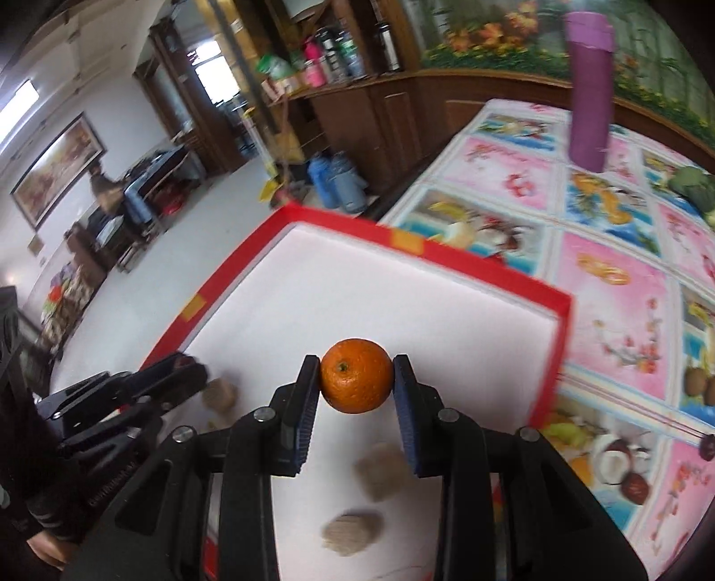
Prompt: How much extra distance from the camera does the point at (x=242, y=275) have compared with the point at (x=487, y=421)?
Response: 118 millimeters.

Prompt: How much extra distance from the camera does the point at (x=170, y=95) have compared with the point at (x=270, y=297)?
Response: 2283 millimeters.

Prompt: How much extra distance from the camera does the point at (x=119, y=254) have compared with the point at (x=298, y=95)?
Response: 1293 millimeters.

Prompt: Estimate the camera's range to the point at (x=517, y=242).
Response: 207 millimeters.

